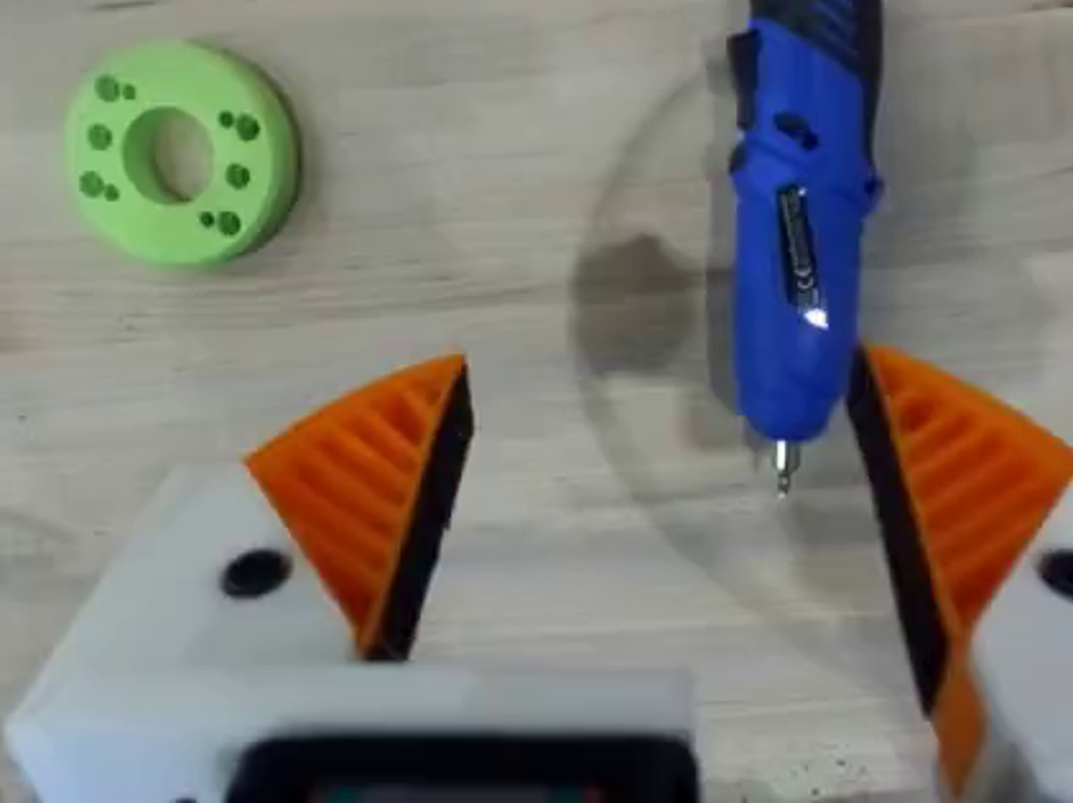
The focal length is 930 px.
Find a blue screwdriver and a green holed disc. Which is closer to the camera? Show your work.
Blue screwdriver: pixel (801, 166), depth ≈ 33.1 cm
Green holed disc: pixel (184, 154), depth ≈ 38.3 cm
Depths: 33.1 < 38.3
Closer to the camera: blue screwdriver
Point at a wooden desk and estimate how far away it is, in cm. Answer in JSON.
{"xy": [447, 189], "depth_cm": 38.2}
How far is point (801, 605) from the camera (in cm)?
40.1
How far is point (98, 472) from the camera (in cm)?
41.1
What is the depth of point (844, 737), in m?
0.410
